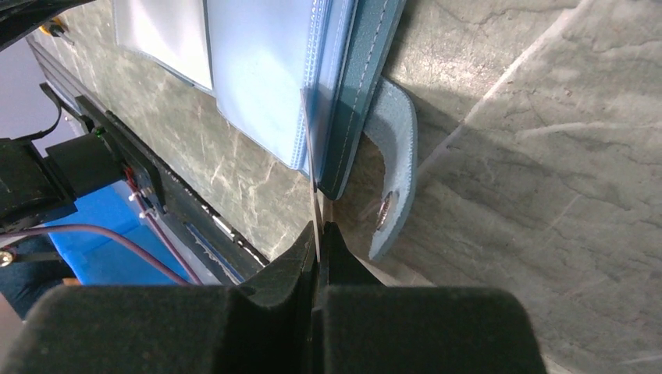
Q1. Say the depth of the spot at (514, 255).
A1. In camera coordinates, the spot at (514, 255) has a depth of 4.0 inches.

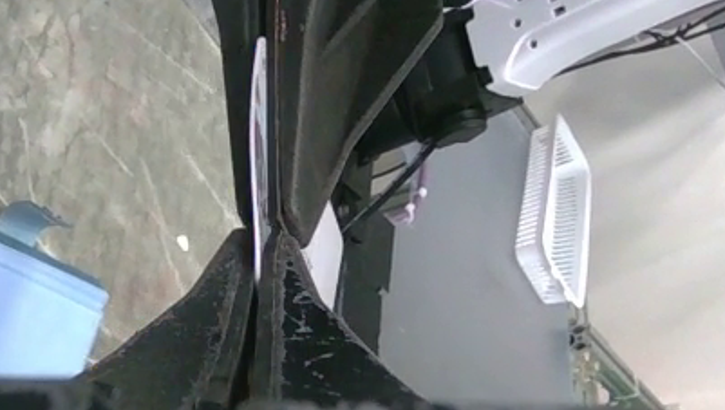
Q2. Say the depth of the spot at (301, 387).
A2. In camera coordinates, the spot at (301, 387) has a depth of 3.1 inches.

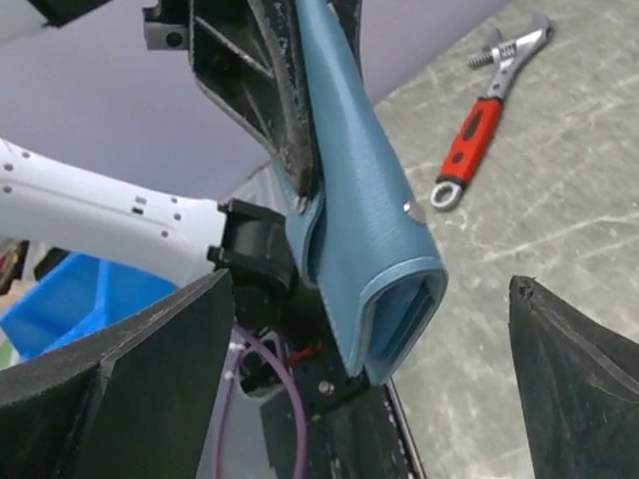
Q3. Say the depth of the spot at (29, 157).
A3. In camera coordinates, the spot at (29, 157) has a depth of 18.0 inches.

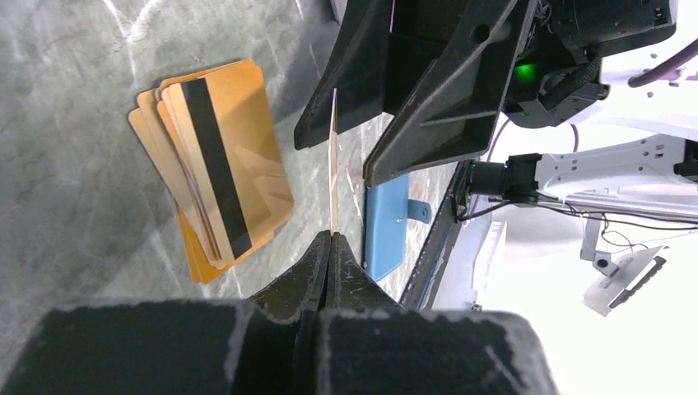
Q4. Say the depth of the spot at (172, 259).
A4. In camera coordinates, the spot at (172, 259) has a depth of 6.3 inches.

